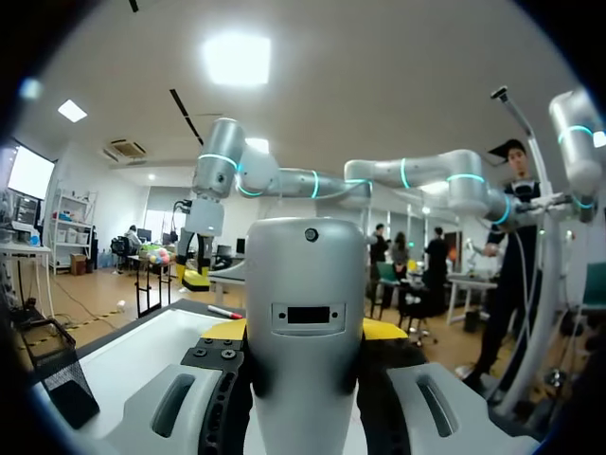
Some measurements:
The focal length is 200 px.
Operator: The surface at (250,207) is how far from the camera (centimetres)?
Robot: Around 472.5 centimetres.
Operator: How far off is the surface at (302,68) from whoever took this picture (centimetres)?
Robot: Around 142.9 centimetres.
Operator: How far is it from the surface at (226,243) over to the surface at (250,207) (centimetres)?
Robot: Around 104.8 centimetres.
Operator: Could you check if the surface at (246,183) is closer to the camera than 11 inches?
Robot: No.
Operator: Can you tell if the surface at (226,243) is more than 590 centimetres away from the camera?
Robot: No.
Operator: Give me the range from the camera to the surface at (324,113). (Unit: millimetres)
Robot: Around 2143 millimetres.
